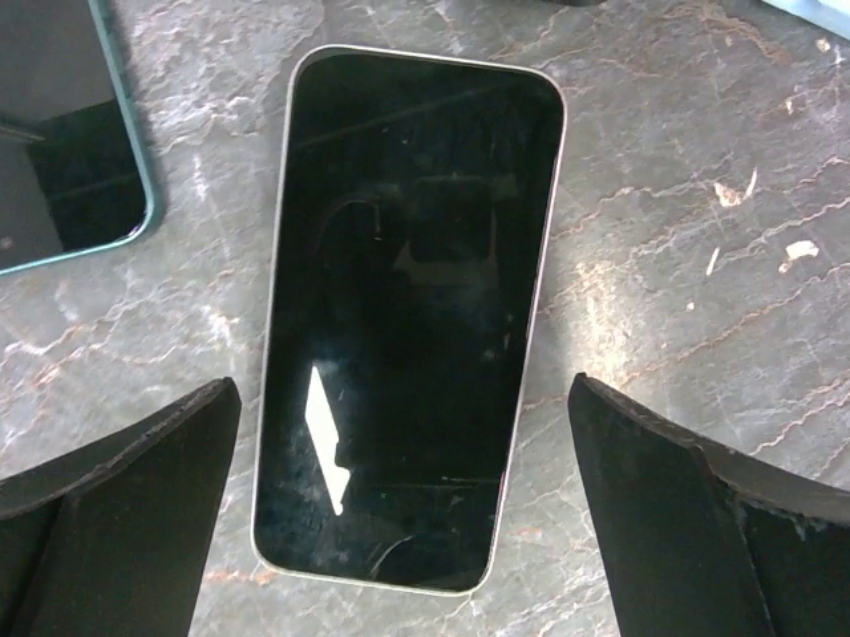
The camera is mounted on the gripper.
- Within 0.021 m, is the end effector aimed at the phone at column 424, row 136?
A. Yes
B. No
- B
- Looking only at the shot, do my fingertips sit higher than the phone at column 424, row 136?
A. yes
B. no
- B
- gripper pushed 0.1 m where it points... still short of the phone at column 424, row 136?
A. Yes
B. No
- B
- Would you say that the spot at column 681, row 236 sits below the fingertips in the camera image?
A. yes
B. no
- B
